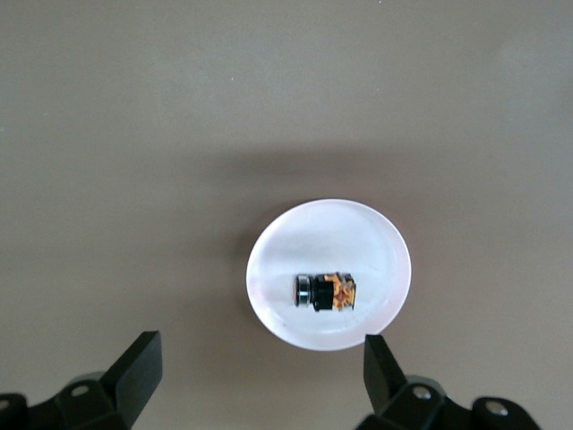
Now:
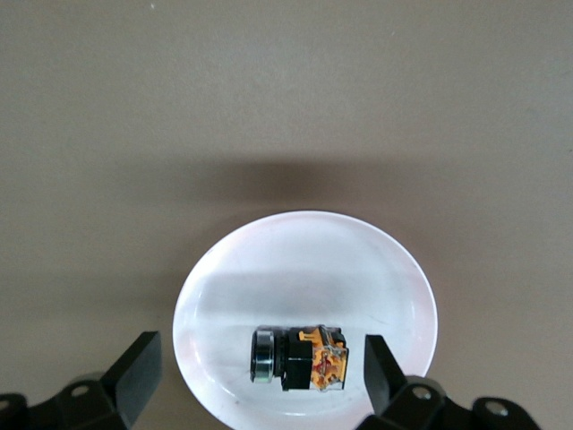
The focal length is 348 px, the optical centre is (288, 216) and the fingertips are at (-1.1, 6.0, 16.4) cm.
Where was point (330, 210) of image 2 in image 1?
[343, 198]
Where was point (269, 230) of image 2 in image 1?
[303, 212]
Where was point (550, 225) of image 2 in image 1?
[483, 202]
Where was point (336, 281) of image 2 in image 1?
[346, 243]
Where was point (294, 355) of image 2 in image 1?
[322, 289]
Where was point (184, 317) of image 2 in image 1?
[252, 270]
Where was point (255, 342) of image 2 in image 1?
[297, 282]
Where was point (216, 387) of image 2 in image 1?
[271, 314]
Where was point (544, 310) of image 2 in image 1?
[481, 260]
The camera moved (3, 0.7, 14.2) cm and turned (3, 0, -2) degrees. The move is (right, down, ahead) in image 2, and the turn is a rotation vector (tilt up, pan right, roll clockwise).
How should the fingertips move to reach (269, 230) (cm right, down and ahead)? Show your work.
Match in image 1: (303, 212)
Lens distortion: small
Without the rotation = (303, 212) rotated by (-3, 0, 2) degrees = (303, 231)
Parallax in x = 303 - 269 = 34 px
Pixels from centre = 303 - 288 = 15 px
Depth = (focal length * move right - pixels from centre * move ahead) / parallax = (348 * 3 - 15 * 14.2) / 34 = (1044 - 213) / 34 = 831 / 34 = 24.4 cm
Right of the camera = (x - centre x) * depth / focal length = (269 - 288) * 24.4 / 348 = -1.3 cm
Down from the camera = (y - centre y) * depth / focal length = (230 - 216) * 24.4 / 348 = 1.0 cm
Offset = (right, down, depth) - fingertips = (-1.3, 1.0, 24.4) - (-1.1, 6.0, 16.4) = (-0.2, -5.0, 8.0) cm
Between the fingers? no
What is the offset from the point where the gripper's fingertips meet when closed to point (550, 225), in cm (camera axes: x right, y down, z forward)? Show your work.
Match in image 1: (483, 202)
Lens distortion: small
Without the rotation = (483, 202) rotated by (-3, 0, 2) degrees = (483, 227)
Parallax in x = 483 - 550 = -67 px
Pixels from centre = 483 - 288 = 195 px
Depth = (focal length * move right - pixels from centre * move ahead) / parallax = (348 * 3 - 195 * 14.2) / (-67) = (1044 - 2769) / (-67) = -1725 / (-67) = 25.7 cm
Right of the camera ~ 19.5 cm
Down from the camera ~ 0.7 cm
Offset = (right, down, depth) - fingertips = (19.5, 0.7, 25.7) - (-1.1, 6.0, 16.4) = (20.6, -5.3, 9.3) cm
Between the fingers? no
